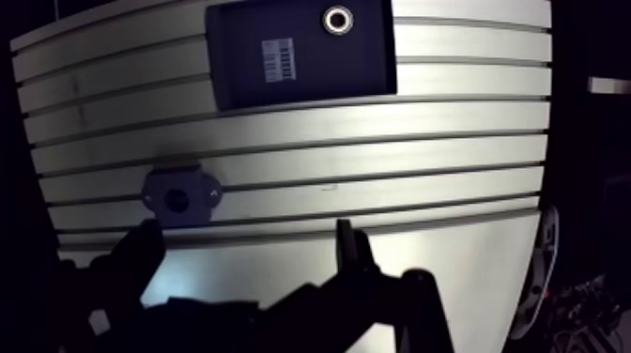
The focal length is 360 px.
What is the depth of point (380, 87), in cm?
42.0
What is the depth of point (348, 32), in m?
0.395
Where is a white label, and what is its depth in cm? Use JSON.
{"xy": [279, 64], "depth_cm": 40.7}
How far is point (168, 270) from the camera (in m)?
0.506
